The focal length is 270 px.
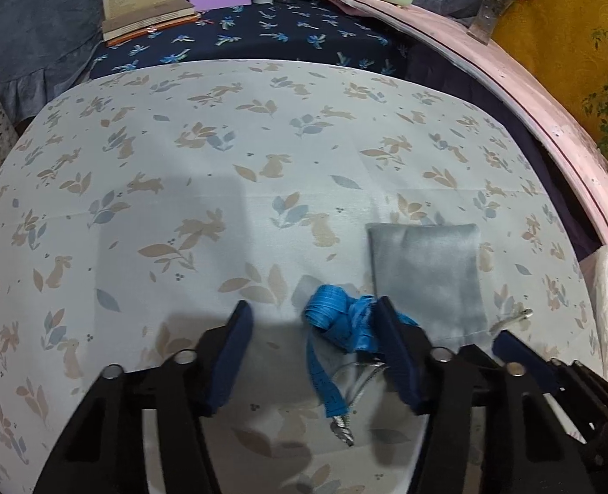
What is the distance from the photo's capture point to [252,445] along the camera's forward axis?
9.5 cm

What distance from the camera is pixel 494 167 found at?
0.712 ft

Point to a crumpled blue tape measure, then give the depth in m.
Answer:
(341, 321), 0.114 m

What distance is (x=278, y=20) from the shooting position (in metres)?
0.421

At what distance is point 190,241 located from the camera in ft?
0.453

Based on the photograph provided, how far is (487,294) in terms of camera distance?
5.77 inches

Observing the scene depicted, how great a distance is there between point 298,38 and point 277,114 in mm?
319

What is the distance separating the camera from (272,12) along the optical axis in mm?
453

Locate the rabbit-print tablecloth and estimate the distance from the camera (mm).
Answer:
(223,160), 168 mm

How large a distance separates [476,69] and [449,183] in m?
0.367

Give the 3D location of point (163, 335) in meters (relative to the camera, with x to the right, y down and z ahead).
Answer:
(-0.068, 0.043, 0.111)

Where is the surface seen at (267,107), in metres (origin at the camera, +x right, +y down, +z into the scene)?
(-0.031, -0.117, 0.202)

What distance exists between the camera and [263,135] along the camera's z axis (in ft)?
0.607

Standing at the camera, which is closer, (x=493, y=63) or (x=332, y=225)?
(x=332, y=225)

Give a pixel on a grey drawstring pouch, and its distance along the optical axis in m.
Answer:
[428,273], 0.148 m

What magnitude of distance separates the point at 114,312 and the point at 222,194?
0.094 m

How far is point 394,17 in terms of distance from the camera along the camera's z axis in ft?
1.370

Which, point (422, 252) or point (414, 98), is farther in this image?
point (414, 98)

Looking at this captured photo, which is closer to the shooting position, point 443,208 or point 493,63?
point 443,208

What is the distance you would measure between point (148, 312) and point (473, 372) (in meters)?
0.140
